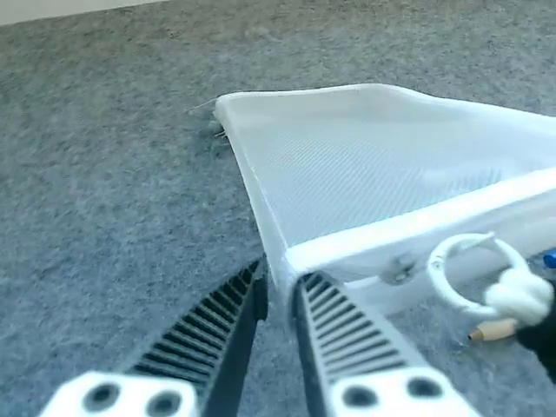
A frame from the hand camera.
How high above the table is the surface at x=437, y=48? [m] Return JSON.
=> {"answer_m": 0.00}
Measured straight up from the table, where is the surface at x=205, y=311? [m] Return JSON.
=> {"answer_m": 0.11}
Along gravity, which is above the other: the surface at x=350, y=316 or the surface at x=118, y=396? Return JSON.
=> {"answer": "surface at x=118, y=396"}
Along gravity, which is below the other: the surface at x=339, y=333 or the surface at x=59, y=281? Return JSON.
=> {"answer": "surface at x=59, y=281"}
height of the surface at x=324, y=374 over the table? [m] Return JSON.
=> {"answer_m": 0.12}
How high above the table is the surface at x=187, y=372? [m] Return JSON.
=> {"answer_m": 0.12}
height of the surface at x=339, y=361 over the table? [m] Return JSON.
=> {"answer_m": 0.12}
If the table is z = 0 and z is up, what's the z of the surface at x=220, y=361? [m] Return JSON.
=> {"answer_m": 0.12}
